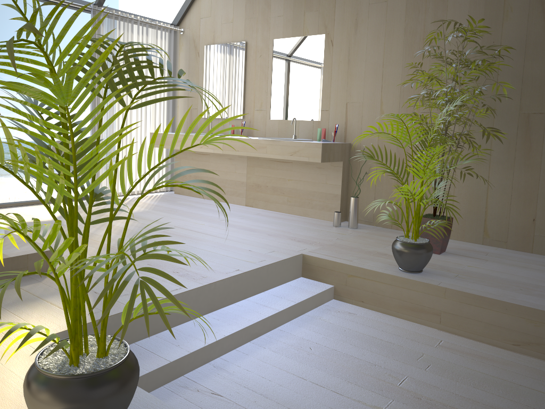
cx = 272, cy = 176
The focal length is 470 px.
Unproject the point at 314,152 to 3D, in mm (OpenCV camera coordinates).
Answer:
(380, -212, 4236)

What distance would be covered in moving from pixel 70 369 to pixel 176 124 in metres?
4.98

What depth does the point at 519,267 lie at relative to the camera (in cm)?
327

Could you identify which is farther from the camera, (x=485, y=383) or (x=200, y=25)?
(x=200, y=25)

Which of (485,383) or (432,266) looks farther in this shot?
(432,266)

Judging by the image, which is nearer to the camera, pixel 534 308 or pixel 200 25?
pixel 534 308

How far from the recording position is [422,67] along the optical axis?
414 cm

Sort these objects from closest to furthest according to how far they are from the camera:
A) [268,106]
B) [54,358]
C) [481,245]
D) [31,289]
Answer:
[54,358] < [31,289] < [481,245] < [268,106]

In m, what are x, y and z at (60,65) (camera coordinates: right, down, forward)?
(-0.53, -0.28, 1.18)

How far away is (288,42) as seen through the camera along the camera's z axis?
5.00 meters

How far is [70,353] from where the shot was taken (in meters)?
1.24

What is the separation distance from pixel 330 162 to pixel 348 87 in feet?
2.48

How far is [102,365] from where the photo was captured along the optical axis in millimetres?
1262

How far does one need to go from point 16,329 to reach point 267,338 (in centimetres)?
166

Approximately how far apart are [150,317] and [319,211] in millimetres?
2637

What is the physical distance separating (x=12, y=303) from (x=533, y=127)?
3.67m

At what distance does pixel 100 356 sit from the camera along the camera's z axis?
4.23 feet

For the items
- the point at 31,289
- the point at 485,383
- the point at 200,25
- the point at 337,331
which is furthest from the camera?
the point at 200,25

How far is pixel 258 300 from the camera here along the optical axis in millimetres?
2897

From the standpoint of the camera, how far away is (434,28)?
406 centimetres

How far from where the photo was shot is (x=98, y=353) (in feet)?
4.24

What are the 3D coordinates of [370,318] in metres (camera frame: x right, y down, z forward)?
(0.61, 0.88, 2.93)

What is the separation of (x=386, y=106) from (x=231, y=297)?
2.45 metres
